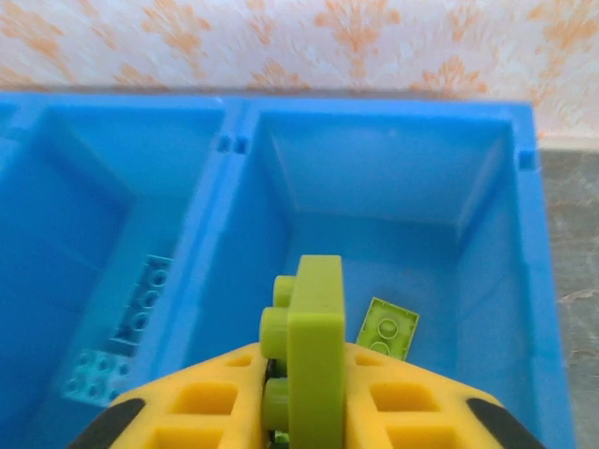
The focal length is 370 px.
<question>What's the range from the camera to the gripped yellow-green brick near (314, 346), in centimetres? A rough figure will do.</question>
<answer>About 6cm from the camera.</answer>
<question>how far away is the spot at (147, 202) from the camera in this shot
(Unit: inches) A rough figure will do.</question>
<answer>Roughly 13in from the viewpoint.</answer>
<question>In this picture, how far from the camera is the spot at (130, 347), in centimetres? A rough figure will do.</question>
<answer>I'd estimate 26cm.</answer>
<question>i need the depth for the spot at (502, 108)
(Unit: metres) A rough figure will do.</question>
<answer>Roughly 0.18m from the viewpoint.</answer>
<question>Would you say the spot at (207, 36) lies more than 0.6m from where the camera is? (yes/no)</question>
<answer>No</answer>
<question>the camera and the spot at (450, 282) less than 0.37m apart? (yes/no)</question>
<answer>Yes</answer>
